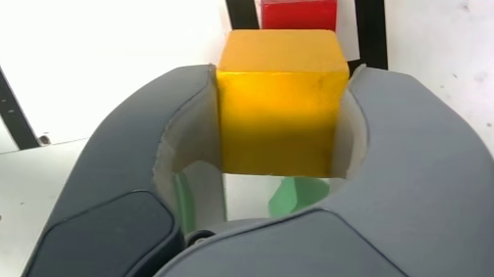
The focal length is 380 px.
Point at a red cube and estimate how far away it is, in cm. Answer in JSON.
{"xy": [298, 8], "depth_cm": 20.6}
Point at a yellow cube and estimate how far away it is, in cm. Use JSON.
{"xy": [280, 78], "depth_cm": 11.0}
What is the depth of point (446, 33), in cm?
24.6
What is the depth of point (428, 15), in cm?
24.2
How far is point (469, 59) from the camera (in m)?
0.25
